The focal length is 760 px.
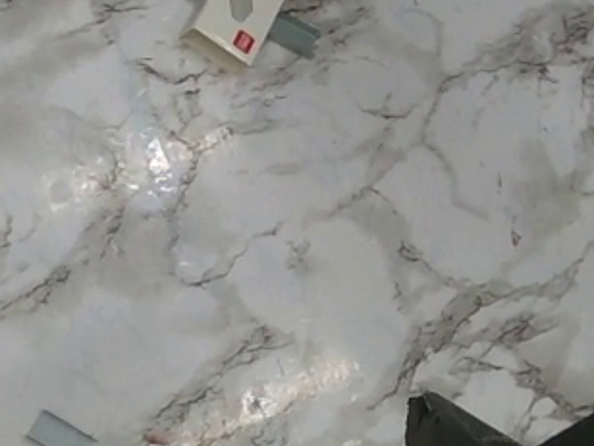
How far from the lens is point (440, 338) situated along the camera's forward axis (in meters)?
0.39

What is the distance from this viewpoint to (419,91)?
0.40m

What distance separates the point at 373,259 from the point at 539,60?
15.7 centimetres

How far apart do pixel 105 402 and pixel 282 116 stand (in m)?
0.15

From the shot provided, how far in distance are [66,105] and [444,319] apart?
0.693 feet

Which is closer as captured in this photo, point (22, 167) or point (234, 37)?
point (22, 167)

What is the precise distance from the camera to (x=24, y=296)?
11.74 inches

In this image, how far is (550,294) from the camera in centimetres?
42.5

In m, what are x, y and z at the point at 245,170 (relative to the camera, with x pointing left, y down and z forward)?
(0.024, -0.023, 0.352)

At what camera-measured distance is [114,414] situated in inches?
12.11

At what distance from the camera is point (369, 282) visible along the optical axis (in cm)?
37.3

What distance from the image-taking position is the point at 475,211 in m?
0.41

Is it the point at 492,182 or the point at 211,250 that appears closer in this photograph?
the point at 211,250

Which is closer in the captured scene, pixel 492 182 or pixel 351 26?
pixel 351 26

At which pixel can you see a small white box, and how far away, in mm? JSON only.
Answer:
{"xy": [247, 0], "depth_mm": 347}

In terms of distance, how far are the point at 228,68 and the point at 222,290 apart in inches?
4.01

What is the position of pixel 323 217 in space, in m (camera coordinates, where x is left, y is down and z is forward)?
(-0.012, -0.002, 0.367)

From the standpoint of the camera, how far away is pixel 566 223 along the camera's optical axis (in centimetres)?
43.6
